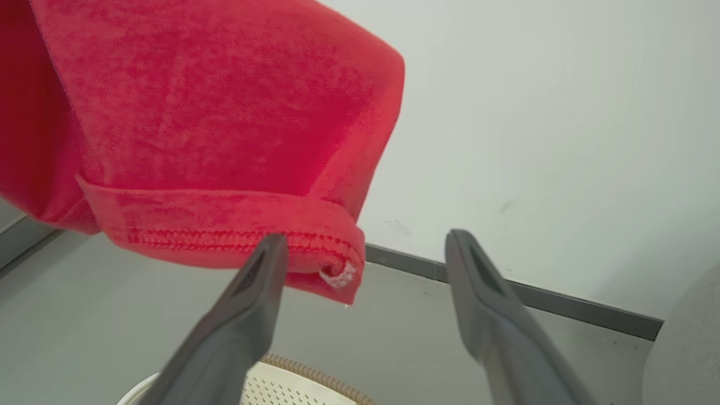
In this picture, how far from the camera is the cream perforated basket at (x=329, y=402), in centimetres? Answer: Approx. 43.1 cm.
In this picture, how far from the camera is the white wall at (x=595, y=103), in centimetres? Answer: Approx. 42.1 cm.
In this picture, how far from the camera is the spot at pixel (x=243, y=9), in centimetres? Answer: Approx. 13.2 cm.
